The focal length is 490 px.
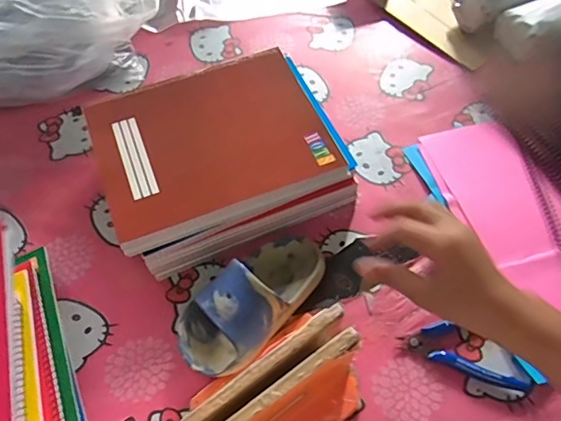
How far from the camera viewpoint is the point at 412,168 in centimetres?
61.7

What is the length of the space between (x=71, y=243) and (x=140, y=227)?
0.13 meters

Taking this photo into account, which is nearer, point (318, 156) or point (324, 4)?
point (318, 156)

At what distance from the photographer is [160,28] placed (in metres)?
0.78

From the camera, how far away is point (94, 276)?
1.789ft

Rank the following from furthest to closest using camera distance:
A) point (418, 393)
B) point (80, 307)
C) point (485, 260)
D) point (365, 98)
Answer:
point (365, 98)
point (80, 307)
point (418, 393)
point (485, 260)

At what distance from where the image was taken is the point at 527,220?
1.863 ft

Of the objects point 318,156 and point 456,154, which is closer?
point 318,156

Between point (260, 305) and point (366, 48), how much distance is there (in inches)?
18.07

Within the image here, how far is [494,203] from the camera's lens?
0.58 metres

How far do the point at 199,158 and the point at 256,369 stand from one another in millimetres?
246

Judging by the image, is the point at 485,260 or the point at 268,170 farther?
the point at 268,170

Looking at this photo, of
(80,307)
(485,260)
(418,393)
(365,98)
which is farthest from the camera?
(365,98)

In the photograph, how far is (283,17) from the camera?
2.568 ft

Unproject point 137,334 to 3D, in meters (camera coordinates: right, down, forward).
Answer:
(-0.148, 0.128, 0.508)

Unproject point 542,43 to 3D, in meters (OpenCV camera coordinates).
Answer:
(0.354, -0.226, 0.661)

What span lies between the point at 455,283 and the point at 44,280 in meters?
0.41

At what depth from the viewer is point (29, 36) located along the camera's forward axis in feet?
1.99

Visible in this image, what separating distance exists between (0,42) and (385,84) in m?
0.51

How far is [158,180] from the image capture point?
1.704ft

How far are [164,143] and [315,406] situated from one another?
316 mm

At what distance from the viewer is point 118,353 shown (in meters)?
0.50

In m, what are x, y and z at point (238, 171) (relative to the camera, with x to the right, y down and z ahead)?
(-0.045, -0.042, 0.527)
